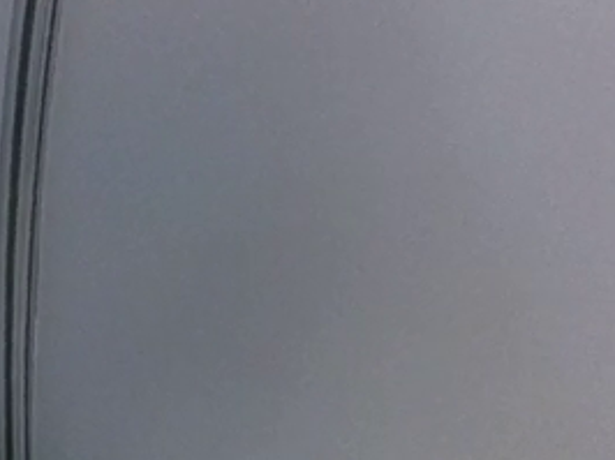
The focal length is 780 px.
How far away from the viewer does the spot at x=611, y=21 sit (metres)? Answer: 0.559 m
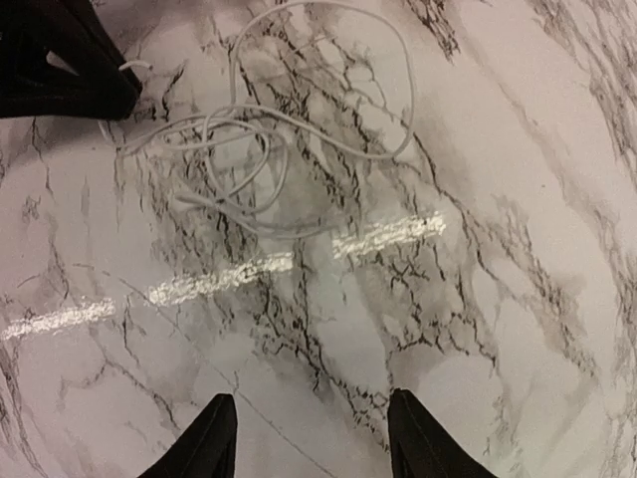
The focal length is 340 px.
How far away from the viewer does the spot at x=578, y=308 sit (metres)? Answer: 0.141 m
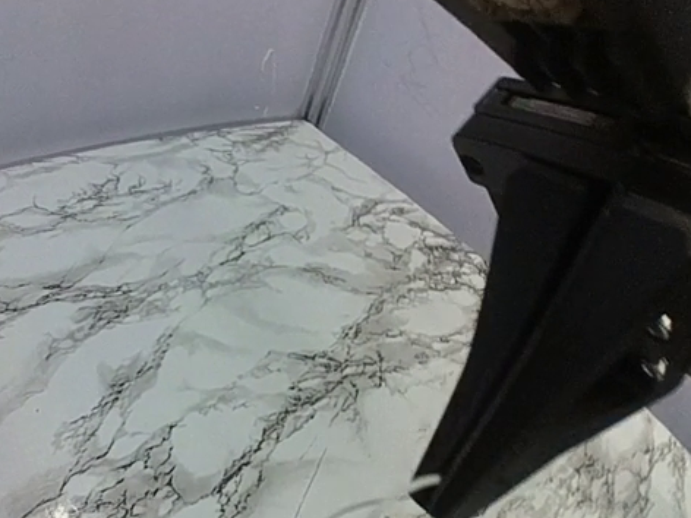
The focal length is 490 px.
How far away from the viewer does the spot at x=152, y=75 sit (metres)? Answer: 0.524 m
